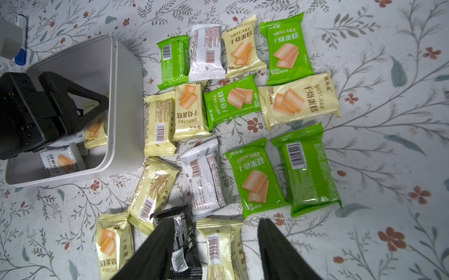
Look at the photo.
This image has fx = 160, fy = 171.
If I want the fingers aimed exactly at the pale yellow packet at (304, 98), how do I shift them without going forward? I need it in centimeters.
right: 9.8 cm / up: 4.4 cm
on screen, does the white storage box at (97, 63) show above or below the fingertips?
above
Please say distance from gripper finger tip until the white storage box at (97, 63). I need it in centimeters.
roughly 33.5 cm
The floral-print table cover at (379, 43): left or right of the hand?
right
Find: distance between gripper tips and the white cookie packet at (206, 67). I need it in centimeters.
roughly 19.1 cm
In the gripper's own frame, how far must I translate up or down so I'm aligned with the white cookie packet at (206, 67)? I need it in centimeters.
up: 7.1 cm
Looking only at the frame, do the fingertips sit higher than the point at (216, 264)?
yes
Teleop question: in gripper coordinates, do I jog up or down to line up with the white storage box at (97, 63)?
up
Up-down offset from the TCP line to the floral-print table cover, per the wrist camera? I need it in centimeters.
up: 9.8 cm
